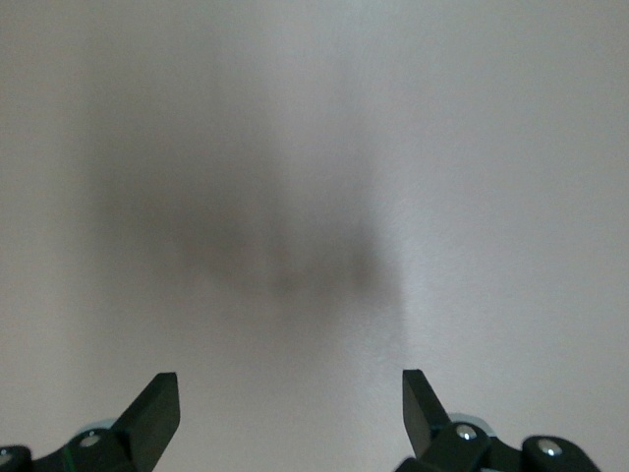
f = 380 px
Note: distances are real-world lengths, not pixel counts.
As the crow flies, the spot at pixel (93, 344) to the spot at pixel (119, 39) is 10 inches.
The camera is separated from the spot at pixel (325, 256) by 11 inches.
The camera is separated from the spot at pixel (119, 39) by 12 inches.
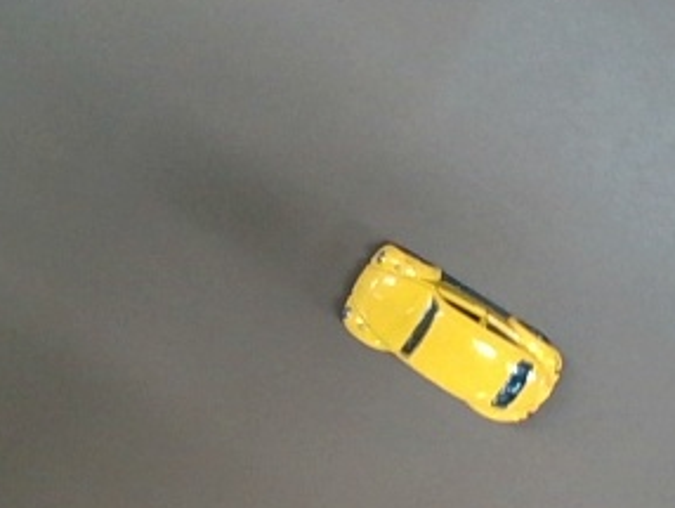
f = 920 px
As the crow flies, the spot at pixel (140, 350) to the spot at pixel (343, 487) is 5 inches.
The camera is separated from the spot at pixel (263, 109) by 17 inches.
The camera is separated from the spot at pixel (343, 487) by 18 inches.
